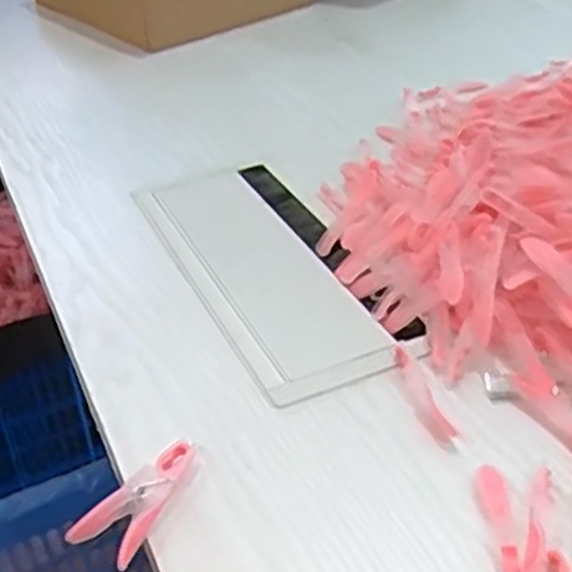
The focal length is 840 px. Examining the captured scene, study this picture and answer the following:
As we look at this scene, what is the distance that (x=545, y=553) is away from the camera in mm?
396

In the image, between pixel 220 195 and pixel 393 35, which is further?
pixel 393 35

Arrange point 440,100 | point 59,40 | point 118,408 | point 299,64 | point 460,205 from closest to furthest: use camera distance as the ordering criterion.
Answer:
point 118,408 < point 460,205 < point 440,100 < point 299,64 < point 59,40

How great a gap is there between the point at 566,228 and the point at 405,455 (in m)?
0.18

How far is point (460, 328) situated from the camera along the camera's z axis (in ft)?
1.68

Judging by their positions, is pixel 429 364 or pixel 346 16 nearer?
pixel 429 364

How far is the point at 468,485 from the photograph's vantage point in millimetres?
435

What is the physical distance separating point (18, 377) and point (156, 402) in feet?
2.12

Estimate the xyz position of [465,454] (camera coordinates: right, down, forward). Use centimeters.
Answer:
(9.4, 8.8, 44.9)

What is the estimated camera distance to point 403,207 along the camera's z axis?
0.61 meters

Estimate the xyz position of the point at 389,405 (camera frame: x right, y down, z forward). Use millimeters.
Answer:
(59, 68, 484)

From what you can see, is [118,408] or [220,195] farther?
[220,195]

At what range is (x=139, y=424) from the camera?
1.578 ft

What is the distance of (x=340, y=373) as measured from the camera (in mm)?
508

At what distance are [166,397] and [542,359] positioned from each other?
0.22 m

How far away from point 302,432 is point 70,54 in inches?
26.98

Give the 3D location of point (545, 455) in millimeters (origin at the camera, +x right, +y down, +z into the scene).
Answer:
(135, 88, 447)

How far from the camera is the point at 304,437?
1.543 ft

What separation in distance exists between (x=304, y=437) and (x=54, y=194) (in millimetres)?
342

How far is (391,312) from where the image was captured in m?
0.54

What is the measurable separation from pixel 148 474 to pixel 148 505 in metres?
0.02

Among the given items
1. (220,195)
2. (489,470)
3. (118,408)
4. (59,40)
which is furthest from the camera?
(59,40)

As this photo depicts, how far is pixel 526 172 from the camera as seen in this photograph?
1.891 ft
